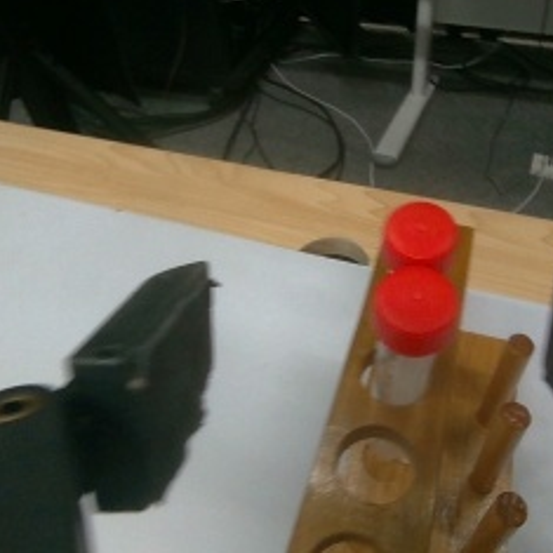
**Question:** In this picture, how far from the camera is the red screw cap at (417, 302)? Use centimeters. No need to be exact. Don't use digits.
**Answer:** twelve centimetres

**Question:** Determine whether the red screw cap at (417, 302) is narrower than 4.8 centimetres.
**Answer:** yes

